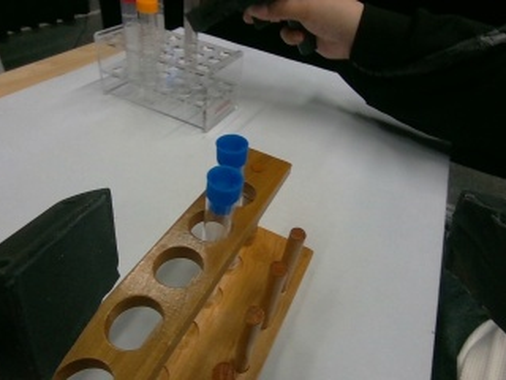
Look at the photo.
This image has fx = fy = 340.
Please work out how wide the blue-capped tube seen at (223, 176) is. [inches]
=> 0.5 inches
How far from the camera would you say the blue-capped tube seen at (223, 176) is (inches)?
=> 6.2 inches
